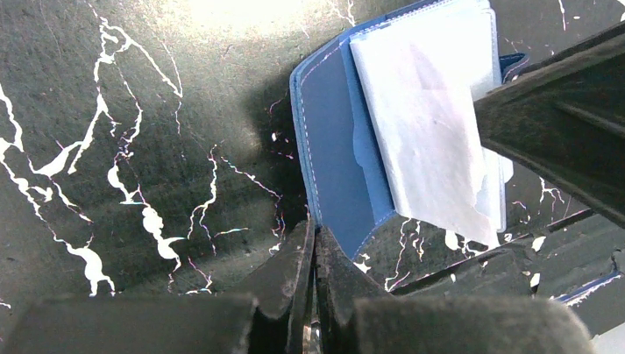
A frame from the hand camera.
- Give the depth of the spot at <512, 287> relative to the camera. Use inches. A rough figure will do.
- 11 in
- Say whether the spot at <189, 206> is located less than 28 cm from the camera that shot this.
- yes
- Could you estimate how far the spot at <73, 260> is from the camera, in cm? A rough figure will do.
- 17 cm
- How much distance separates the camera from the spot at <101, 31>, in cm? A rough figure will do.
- 16 cm
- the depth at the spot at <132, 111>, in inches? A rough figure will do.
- 7 in
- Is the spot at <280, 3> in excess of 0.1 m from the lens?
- yes
